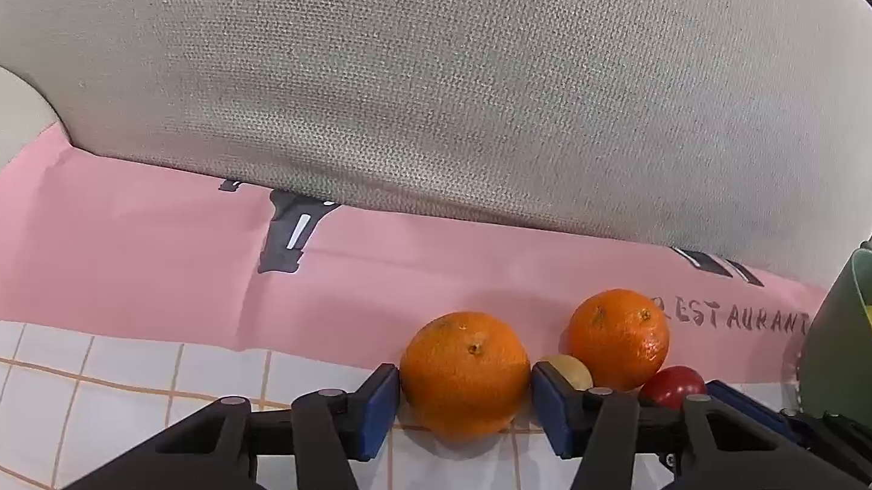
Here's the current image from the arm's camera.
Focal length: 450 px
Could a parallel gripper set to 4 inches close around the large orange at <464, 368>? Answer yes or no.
Yes

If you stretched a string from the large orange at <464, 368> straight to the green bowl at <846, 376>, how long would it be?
8.2 inches

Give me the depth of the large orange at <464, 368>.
5.7 inches

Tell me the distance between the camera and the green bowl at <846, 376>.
6.8 inches

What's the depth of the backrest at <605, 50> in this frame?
9.0 inches

